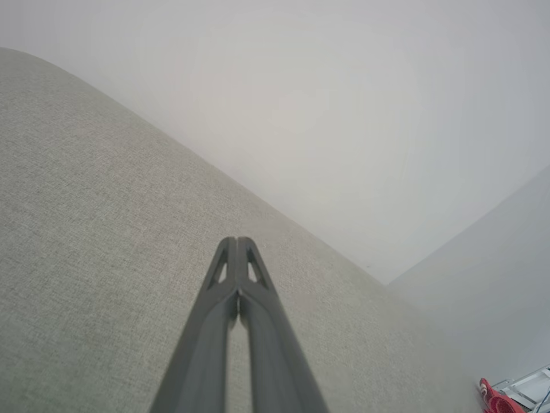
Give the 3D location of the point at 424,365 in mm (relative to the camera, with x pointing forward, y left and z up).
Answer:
(399, -201, -214)

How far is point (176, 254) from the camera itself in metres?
0.256

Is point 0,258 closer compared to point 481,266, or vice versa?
point 0,258

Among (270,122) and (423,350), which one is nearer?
(423,350)

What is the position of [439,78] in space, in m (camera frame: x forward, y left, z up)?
(0.576, -0.325, 0.252)

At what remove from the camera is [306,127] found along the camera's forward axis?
61.2 cm

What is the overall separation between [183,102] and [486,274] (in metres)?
0.989

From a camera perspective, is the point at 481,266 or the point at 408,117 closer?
the point at 408,117

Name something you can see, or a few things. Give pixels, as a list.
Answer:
- small red scrap (497, 400)

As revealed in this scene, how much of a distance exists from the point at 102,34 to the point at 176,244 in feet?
1.589

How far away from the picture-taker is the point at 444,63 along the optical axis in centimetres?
55.5

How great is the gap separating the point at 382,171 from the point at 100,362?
660mm

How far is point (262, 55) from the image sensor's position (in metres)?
0.531

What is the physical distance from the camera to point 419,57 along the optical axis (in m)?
0.550

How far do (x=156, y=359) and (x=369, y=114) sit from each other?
0.588 m

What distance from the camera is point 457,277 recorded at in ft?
2.972

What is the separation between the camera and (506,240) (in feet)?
2.741

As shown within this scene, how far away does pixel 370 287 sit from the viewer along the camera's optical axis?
0.474m
